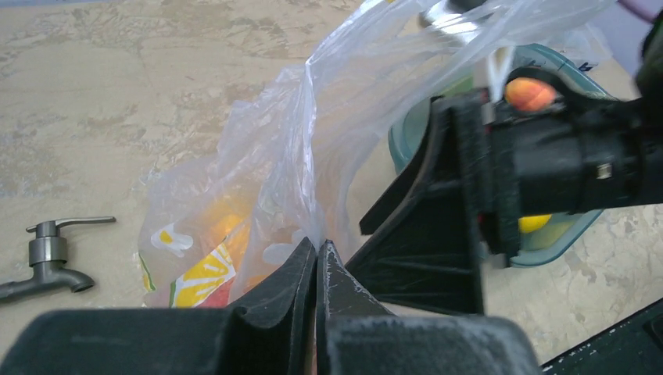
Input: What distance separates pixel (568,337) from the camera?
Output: About 40 centimeters.
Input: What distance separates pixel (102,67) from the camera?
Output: About 47 centimeters.
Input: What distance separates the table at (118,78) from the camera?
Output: About 46 centimeters.
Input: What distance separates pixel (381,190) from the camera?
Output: About 45 centimeters.
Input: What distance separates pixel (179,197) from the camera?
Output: About 39 centimeters.
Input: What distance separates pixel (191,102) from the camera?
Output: About 46 centimeters.
